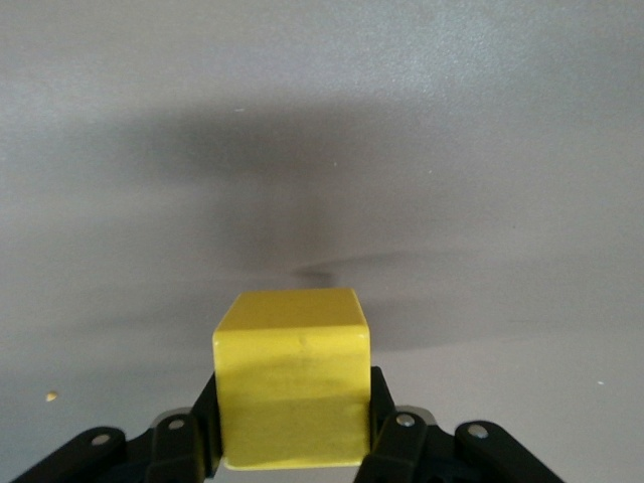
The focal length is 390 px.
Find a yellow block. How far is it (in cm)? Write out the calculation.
Position in the image: (294, 384)
Edge pixels: (216, 382), (370, 375)
Size in pixels = √((370 − 216)² + (382 − 375)²) = 154 px
Real size ≈ 5.1 cm
Distance from the camera = focal length × real size ÷ size in pixels = 390 × 5.1 ÷ 154 = 12.9 cm
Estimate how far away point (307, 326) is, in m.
0.132
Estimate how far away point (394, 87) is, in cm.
16.0
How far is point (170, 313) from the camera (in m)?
0.201
